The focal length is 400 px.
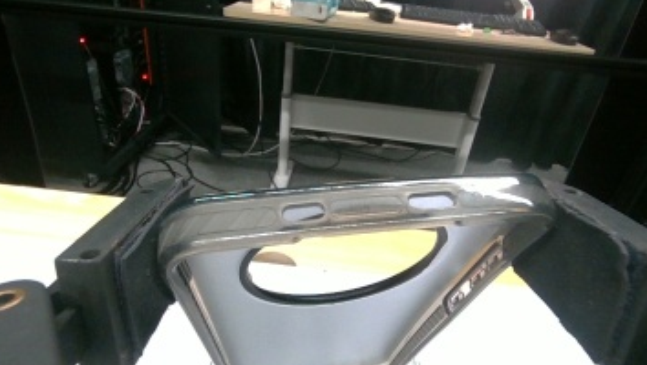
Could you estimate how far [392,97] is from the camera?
5.564 ft

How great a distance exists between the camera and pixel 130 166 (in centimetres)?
173.6

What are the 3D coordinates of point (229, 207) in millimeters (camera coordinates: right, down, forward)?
(-17, 5, 73)

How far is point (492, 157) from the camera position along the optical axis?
2146mm

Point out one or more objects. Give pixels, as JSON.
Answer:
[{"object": "clear phone case", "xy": [344, 289]}]

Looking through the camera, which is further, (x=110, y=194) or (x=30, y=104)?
(x=110, y=194)

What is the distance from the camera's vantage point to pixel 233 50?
1644mm

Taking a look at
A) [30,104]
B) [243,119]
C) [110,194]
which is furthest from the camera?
[243,119]

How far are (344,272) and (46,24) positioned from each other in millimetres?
1391

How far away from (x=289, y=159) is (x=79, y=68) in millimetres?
958

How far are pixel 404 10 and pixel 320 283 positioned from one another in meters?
1.157

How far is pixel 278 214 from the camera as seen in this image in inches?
2.86

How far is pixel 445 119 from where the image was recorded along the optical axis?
1.661 m

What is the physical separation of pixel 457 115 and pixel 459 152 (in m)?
0.152

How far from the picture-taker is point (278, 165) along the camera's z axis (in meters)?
1.741

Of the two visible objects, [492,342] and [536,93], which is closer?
[492,342]

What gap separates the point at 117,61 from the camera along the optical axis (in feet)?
5.737

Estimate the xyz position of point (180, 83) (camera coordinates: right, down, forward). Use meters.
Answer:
(-0.651, -0.452, 1.796)
